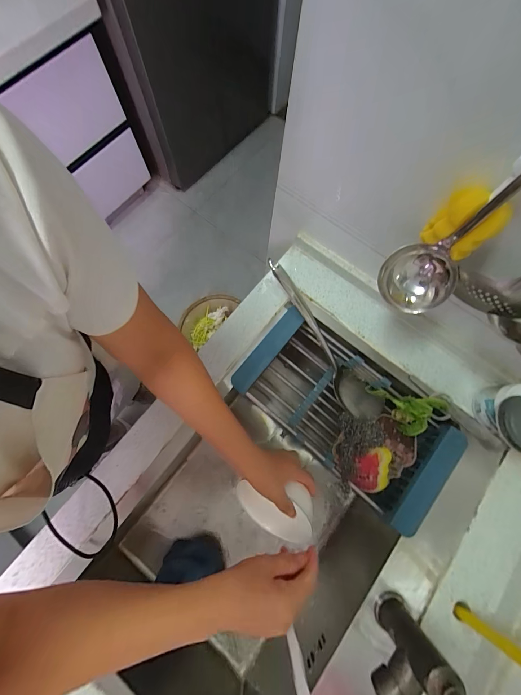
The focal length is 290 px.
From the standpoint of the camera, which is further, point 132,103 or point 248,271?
point 248,271

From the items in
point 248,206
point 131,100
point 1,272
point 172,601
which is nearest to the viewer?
point 1,272

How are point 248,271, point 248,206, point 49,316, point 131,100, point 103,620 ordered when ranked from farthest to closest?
point 248,271, point 248,206, point 131,100, point 103,620, point 49,316

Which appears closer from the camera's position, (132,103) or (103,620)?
(103,620)

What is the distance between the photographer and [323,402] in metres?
0.605

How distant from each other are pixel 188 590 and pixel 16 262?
1.211 ft

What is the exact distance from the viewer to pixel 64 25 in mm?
796

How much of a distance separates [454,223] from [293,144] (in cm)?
30.6

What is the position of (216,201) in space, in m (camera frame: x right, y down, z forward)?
(-0.238, -0.777, 1.441)

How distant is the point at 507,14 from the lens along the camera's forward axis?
0.891 ft

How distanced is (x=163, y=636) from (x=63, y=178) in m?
0.419

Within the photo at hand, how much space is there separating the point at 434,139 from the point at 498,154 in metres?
0.100

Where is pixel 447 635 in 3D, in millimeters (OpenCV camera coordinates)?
(269, 414, 474)

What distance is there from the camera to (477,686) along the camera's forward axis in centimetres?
45.7

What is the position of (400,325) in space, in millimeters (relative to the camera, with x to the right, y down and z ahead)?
(260, -46, 553)

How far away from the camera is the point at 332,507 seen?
0.671 metres

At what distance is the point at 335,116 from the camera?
1.330 feet

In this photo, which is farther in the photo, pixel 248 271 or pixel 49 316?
pixel 248 271

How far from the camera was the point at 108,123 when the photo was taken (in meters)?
1.002

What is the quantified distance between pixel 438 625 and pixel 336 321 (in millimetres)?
477

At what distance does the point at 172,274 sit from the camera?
1693 millimetres

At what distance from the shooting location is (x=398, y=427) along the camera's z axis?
56.6 centimetres

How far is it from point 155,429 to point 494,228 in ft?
1.753
